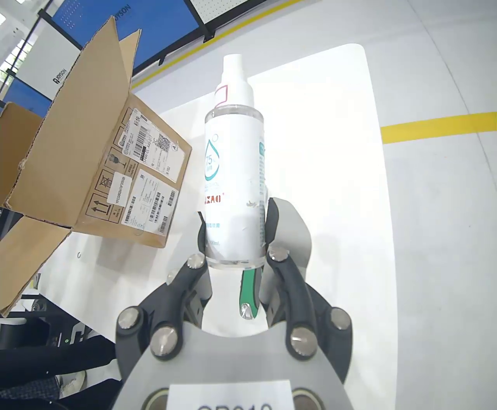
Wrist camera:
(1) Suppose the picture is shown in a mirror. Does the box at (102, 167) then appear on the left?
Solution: No.
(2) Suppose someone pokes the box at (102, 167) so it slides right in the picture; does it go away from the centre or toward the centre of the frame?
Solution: Toward the centre.
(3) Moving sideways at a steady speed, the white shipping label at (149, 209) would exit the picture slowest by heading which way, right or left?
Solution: Right.
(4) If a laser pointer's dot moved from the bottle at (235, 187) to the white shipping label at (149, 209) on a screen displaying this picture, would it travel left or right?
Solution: Left.
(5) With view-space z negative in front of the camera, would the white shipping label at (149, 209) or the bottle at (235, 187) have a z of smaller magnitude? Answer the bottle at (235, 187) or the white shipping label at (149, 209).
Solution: The bottle.
